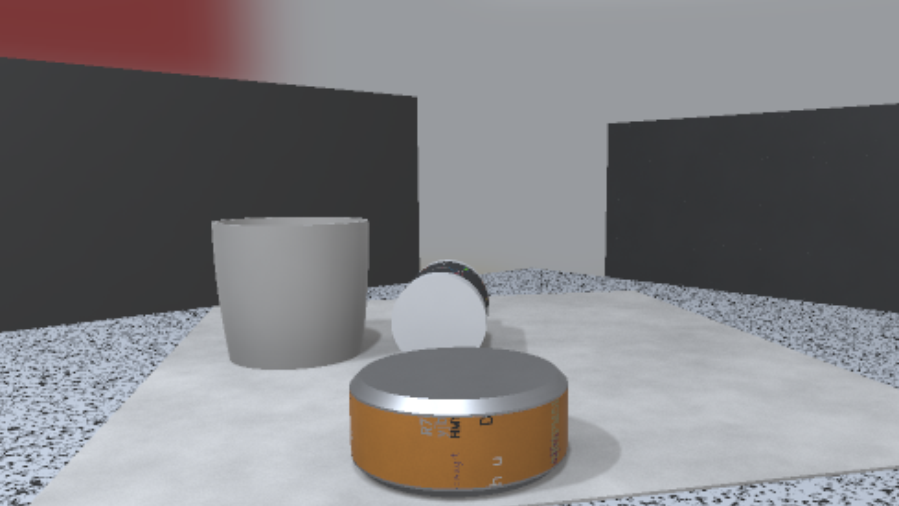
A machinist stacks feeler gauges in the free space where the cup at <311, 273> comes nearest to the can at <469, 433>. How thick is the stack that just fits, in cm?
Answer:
11.6 centimeters
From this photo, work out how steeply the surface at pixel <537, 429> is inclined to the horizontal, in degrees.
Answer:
90°
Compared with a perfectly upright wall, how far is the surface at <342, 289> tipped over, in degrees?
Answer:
4°
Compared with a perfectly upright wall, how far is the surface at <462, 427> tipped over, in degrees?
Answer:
0°
